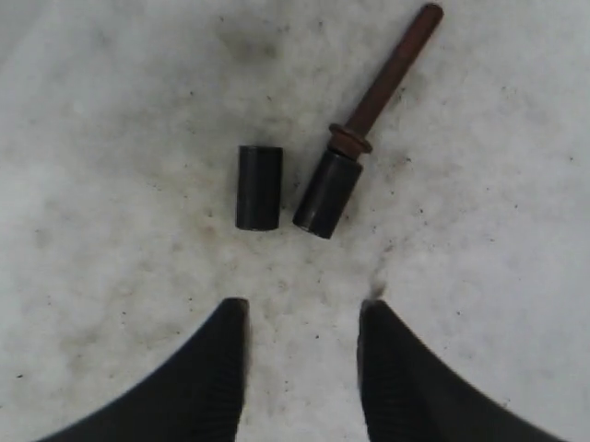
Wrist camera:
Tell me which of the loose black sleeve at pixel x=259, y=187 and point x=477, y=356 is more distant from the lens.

point x=477, y=356

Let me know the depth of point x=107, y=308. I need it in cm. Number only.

19

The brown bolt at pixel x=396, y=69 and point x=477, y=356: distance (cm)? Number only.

14

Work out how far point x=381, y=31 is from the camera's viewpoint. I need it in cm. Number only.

19

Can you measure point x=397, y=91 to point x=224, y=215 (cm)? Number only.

9

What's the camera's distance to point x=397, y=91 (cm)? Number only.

19

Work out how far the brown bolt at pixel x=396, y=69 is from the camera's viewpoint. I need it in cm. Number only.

18

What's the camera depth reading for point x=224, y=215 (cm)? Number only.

19

